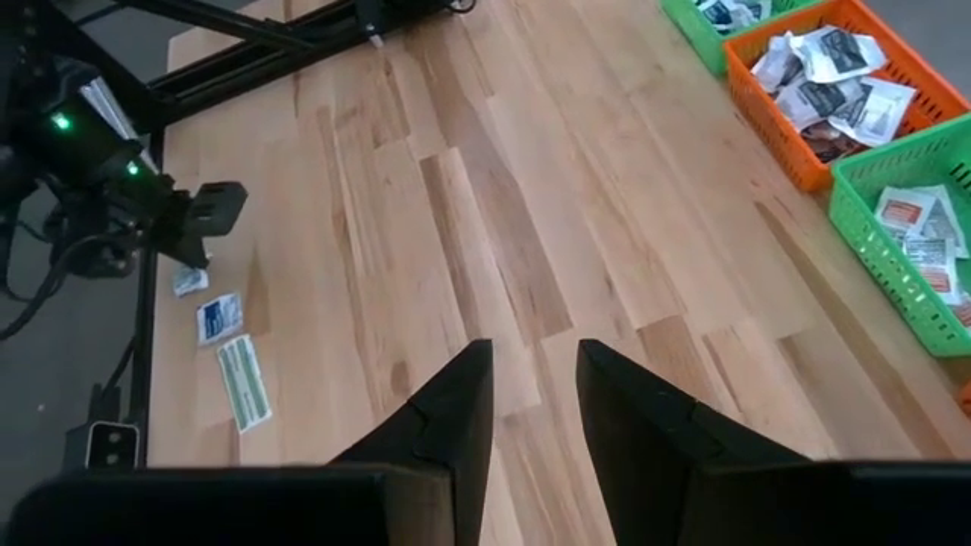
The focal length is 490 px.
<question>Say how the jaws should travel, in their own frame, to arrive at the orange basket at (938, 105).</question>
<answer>It's 12.6 in to the right, 1.8 in up and 11.4 in forward.</answer>
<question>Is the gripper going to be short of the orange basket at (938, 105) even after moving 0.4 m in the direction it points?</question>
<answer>No</answer>
